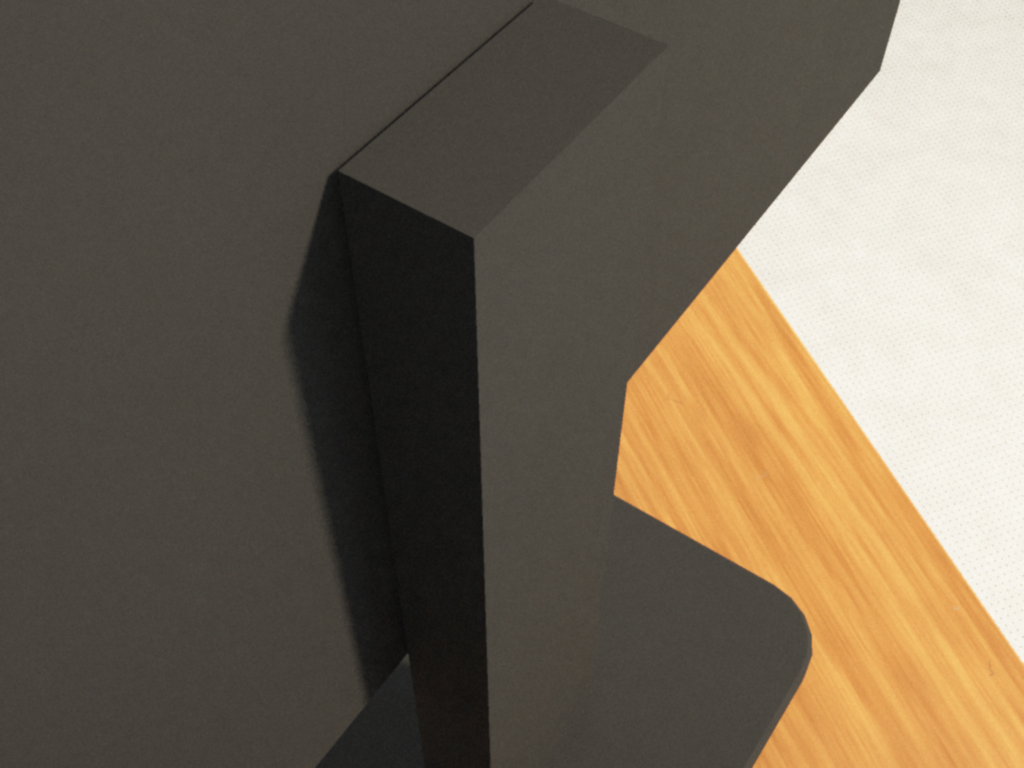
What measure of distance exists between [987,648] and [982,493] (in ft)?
3.67

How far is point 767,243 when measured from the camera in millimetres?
1748

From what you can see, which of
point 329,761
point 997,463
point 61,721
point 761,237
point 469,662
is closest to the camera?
point 61,721

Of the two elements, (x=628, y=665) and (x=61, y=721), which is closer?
(x=61, y=721)

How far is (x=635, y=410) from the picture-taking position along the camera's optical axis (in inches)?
19.86

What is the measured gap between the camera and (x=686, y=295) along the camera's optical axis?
377 millimetres

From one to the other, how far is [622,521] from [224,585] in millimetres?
264

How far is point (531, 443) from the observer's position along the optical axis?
0.23 metres

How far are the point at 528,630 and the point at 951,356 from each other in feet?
4.75

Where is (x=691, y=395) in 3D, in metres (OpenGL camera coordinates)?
(0.076, -0.005, -0.510)

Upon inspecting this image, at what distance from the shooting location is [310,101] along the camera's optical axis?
0.17 meters

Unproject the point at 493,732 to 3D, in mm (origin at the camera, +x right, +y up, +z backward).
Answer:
(-5, -90, -312)

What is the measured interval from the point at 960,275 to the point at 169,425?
1.69 m

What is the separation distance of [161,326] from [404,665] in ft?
0.92

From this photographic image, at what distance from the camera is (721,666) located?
42.2cm

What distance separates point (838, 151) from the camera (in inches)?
73.77

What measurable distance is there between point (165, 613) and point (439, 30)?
104 millimetres

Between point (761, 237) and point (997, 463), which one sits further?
point (761, 237)

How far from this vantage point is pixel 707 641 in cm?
42.8

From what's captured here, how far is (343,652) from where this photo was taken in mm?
273

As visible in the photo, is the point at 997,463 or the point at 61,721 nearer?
the point at 61,721

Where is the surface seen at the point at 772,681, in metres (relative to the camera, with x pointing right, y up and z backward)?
(0.090, -0.103, -0.418)

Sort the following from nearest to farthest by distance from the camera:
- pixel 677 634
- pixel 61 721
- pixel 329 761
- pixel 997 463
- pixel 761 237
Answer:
pixel 61 721
pixel 329 761
pixel 677 634
pixel 997 463
pixel 761 237
